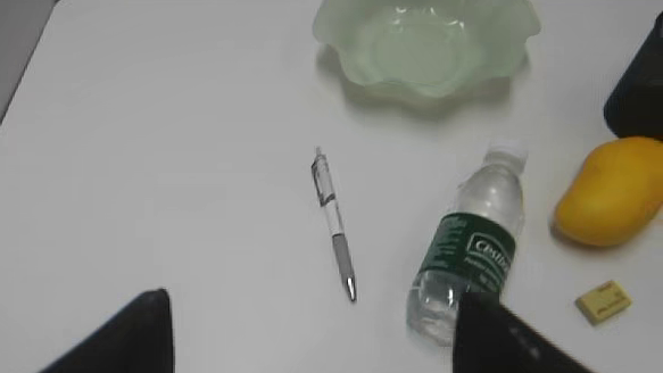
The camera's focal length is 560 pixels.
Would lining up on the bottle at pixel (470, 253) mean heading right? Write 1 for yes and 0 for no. 1
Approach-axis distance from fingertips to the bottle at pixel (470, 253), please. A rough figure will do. Close to 0.25 metres.
